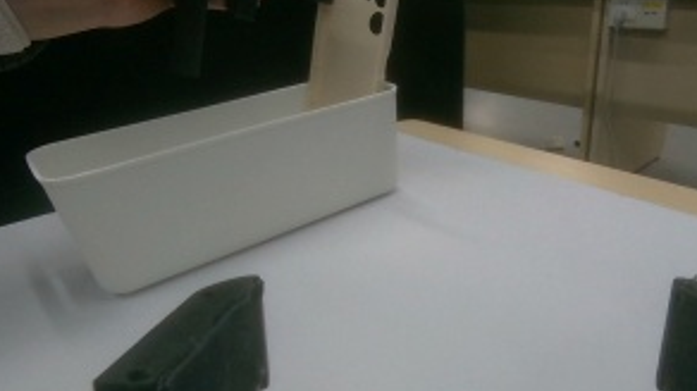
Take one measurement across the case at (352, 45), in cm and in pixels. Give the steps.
Real span ~ 6.7 cm
Edges: (313, 41), (386, 50)
Span in the image = sqrt((386 - 313)**2 + (50 - 41)**2) = 74 px
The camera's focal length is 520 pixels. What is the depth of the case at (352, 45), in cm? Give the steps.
Distance from the camera = focal length * real span / span in the image = 520 * 6.7 / 74 = 47.1 cm
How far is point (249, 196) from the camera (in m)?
0.394
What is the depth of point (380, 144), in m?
0.452
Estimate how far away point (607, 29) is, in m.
1.604
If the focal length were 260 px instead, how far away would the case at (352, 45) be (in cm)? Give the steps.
Distance from the camera = focal length * real span / span in the image = 260 * 6.7 / 74 = 23.5 cm
